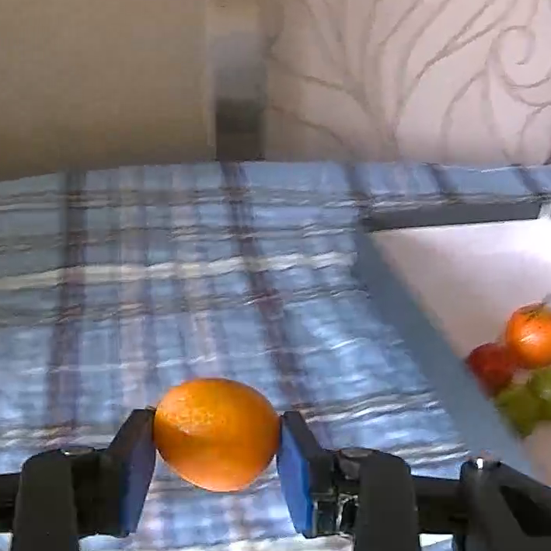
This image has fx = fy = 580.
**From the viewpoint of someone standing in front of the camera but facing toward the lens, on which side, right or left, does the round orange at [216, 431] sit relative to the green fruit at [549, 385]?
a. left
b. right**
b

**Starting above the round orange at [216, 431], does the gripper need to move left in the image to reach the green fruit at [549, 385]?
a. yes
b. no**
b

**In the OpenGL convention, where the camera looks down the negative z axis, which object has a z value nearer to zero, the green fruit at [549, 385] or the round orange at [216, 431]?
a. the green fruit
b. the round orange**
b

